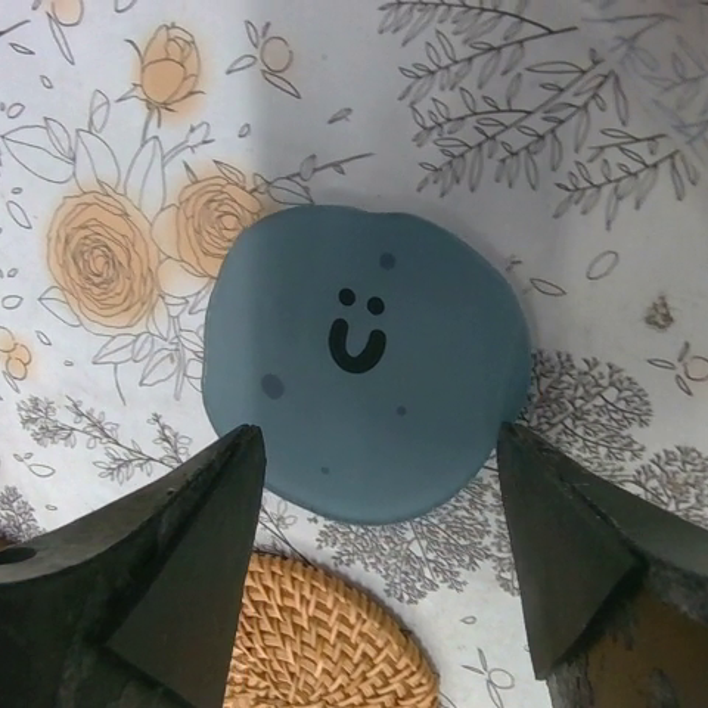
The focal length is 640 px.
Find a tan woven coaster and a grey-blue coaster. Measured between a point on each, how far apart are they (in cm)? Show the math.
Tan woven coaster: pixel (328, 655), depth ≈ 18.5 cm
Grey-blue coaster: pixel (366, 332), depth ≈ 14.8 cm
Offset in the image plane ≈ 9.3 cm
Depth offset = 18.5 − 14.8 = 3.7 cm
Straight-line distance = √(offset in the image plane² + depth offset²) = √(9.3² + 3.7²) = 10.0 cm
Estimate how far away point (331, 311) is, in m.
0.151
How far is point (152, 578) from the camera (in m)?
0.079
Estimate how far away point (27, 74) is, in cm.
16.9
